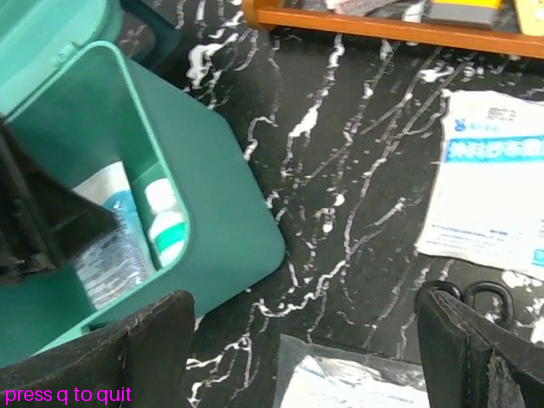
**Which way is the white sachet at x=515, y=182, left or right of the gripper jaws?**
right

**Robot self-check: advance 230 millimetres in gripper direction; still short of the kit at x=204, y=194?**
no

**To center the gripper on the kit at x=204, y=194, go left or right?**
left

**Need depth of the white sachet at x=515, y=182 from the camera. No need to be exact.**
~288 millimetres

